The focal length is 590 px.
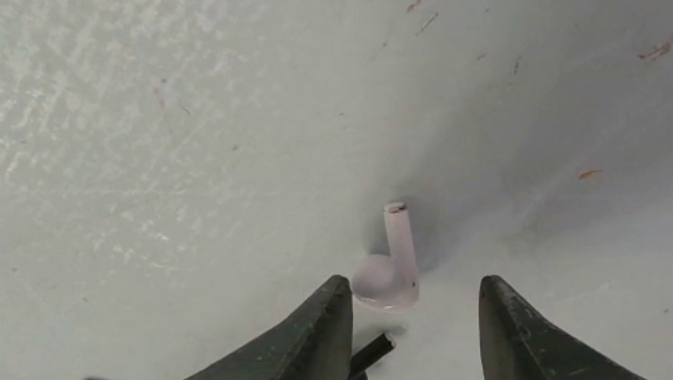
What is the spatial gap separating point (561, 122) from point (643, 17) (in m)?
0.028

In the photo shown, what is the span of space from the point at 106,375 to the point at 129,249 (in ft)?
0.215

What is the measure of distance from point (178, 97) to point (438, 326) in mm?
98

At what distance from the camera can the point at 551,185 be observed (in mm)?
139

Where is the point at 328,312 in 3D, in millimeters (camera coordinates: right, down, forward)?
(-1, 24, 115)

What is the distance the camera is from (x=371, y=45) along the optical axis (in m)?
0.123

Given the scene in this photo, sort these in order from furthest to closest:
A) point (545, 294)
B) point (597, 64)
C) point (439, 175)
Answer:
point (545, 294) → point (439, 175) → point (597, 64)

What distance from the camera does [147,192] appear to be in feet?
0.509

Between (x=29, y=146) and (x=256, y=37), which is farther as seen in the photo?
(x=29, y=146)

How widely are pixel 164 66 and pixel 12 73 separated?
0.034m

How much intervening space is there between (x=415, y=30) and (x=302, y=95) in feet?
0.094

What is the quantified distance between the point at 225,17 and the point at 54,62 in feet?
0.131

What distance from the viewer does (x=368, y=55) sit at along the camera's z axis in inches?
4.90

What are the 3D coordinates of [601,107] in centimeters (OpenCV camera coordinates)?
(5.9, -1.8, 12.5)

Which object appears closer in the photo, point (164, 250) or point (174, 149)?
point (174, 149)

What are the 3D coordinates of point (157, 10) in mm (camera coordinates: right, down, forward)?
(-35, -36, 125)

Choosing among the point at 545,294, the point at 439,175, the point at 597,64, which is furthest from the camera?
the point at 545,294

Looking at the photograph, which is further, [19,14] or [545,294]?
[545,294]

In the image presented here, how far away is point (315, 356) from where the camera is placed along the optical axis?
97mm

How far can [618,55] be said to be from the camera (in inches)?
4.61

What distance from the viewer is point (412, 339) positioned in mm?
181

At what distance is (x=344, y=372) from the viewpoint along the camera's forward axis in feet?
0.429

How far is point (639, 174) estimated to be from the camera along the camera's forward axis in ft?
0.440
